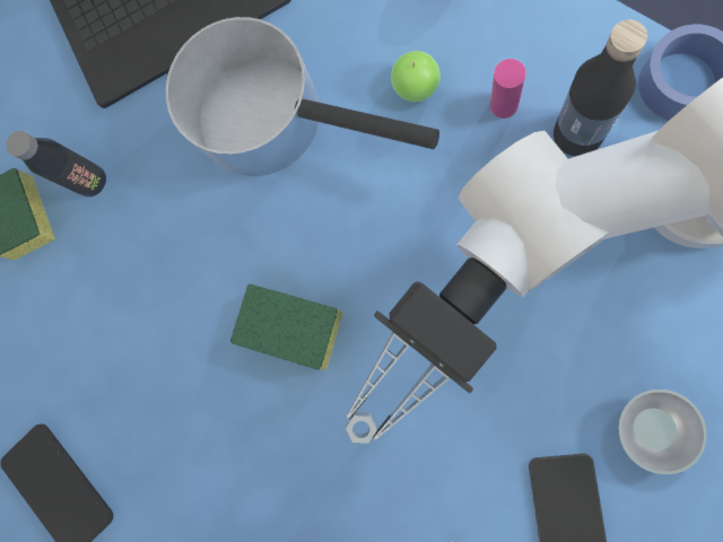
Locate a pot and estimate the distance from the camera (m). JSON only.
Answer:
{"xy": [257, 97], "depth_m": 0.839}

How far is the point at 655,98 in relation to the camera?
0.739m

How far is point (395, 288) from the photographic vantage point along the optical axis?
778 mm

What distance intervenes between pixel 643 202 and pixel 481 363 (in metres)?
0.191

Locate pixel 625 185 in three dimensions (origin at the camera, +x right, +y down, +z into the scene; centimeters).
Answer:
(21.2, -6.9, 51.1)

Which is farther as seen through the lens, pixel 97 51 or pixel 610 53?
pixel 97 51

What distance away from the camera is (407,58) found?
765 millimetres

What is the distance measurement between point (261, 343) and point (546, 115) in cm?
44.4

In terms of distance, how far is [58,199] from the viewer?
0.864m

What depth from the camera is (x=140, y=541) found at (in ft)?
2.551

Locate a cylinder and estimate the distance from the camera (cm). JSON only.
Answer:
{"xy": [507, 87], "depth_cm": 70.5}

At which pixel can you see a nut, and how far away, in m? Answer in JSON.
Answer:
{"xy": [360, 437], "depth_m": 0.595}

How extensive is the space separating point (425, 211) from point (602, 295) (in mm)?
231

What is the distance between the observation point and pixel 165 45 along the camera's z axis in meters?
0.862

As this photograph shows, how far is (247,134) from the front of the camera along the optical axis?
0.833m

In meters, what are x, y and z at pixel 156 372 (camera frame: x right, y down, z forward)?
(-0.260, 0.128, 0.807)

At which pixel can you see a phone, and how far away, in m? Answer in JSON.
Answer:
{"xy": [55, 488], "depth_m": 0.795}

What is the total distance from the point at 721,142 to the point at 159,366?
0.658 metres

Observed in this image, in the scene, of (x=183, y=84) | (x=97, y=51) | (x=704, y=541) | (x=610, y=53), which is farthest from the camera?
(x=97, y=51)

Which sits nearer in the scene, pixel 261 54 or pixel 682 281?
pixel 682 281

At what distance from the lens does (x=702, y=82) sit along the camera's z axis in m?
0.761
